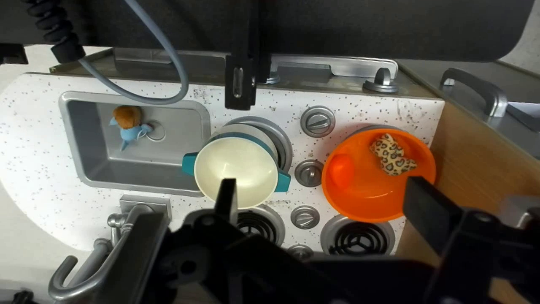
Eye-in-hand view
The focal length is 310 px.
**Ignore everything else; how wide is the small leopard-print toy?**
roughly 41 mm

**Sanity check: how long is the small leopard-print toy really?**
roughly 62 mm

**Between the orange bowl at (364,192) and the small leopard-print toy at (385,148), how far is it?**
roughly 100 mm

